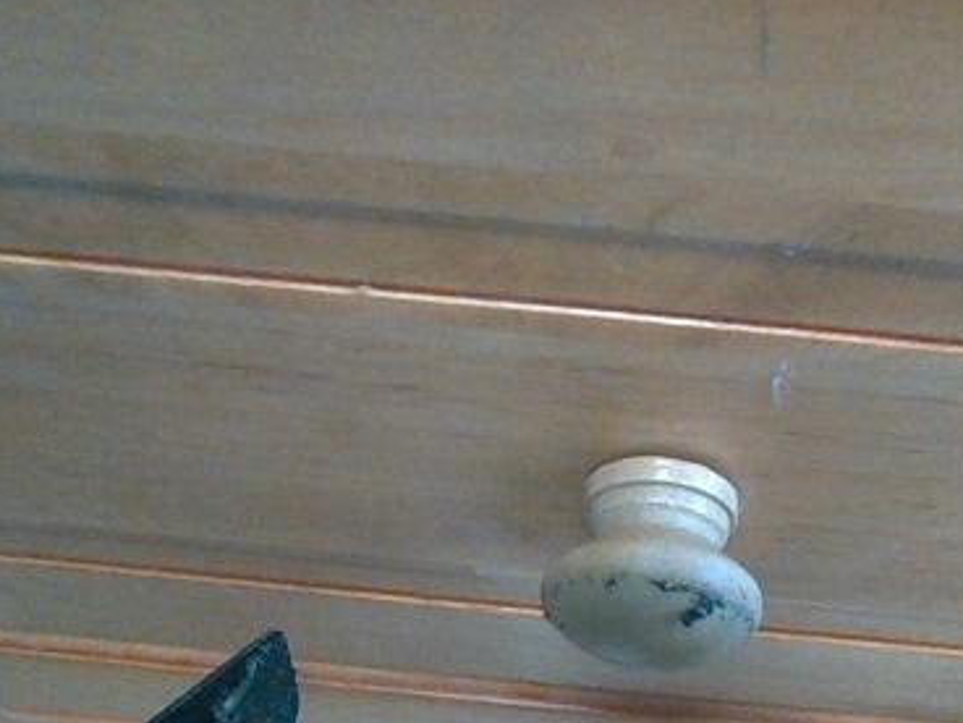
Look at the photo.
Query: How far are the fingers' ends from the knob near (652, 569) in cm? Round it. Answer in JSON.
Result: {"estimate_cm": 1}
